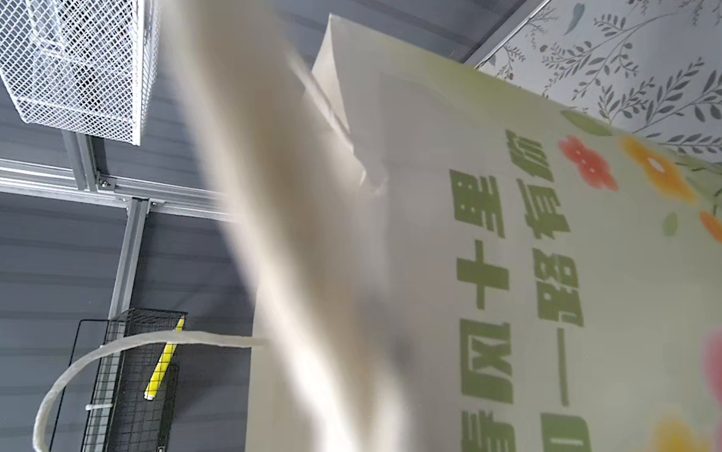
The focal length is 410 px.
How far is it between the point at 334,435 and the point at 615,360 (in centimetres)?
10.3

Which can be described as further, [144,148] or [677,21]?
[144,148]

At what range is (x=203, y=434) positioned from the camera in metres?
0.806

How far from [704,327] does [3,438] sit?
0.906 meters

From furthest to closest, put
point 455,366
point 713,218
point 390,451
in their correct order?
point 713,218 > point 455,366 > point 390,451

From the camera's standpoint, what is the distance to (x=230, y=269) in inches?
35.85

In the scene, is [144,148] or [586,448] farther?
[144,148]

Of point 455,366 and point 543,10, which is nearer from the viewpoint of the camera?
point 455,366

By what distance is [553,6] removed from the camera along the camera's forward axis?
0.383 metres

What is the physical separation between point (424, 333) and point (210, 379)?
0.826 meters

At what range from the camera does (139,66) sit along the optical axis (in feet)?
1.115

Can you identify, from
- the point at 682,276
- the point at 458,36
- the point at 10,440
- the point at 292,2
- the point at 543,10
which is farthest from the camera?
the point at 10,440

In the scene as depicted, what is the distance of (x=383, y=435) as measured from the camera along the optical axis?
8.4 centimetres

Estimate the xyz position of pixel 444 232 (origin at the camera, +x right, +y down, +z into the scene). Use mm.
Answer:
(25, 1, 124)

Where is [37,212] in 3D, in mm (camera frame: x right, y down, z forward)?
(-604, -26, 778)

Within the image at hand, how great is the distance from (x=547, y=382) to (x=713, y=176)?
0.194 m

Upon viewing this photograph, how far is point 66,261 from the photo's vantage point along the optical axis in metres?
0.778

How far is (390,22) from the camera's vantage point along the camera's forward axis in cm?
47.3

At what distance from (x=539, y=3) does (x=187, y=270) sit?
776mm

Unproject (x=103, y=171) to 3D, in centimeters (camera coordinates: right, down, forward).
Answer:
(-49.8, -10.2, 79.8)

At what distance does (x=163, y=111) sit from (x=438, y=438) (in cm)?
65.1

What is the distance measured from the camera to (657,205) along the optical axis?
0.185 meters

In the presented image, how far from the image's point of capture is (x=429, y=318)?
0.113 meters
